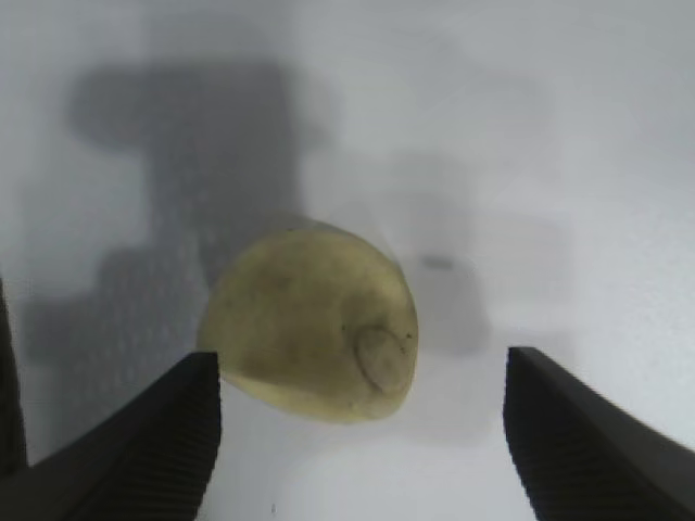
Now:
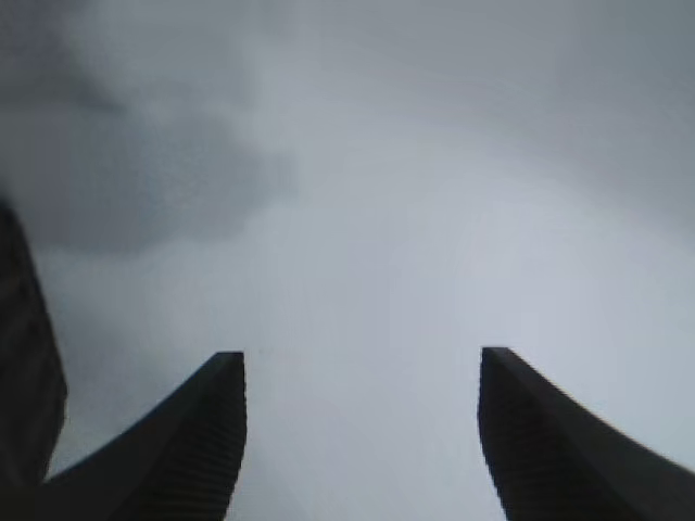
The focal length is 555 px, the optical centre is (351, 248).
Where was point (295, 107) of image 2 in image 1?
[86, 190]
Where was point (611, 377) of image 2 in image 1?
out of view
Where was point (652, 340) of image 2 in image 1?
out of view
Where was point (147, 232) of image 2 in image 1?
out of view
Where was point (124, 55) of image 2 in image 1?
out of view
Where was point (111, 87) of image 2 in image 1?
out of view
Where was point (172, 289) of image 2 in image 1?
out of view
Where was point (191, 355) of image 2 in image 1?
out of view
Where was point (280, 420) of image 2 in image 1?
out of view
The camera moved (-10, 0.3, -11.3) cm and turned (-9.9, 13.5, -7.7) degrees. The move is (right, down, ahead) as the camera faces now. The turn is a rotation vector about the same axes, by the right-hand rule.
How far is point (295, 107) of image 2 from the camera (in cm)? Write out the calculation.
In image 1: (86, 190)
Lens distortion: small
With the camera's turn undone = (86, 190) rotated by (9.9, -13.5, 7.7) degrees = (-96, 19)
Shift in x = -96 - 295 = -391 px
Pixels from centre = -96 - 351 = -447 px
Depth = (focal length × move right - pixels from centre × move ahead) / shift = (555 × (-10) - (-447) × (-11.3)) / (-391) = (-5550 - 5051.1) / (-391) = -10601.1 / (-391) = 27.1 cm
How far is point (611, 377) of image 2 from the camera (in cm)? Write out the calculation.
In image 1: out of view, so can't triangulate
Depth ≈ 31.1 cm
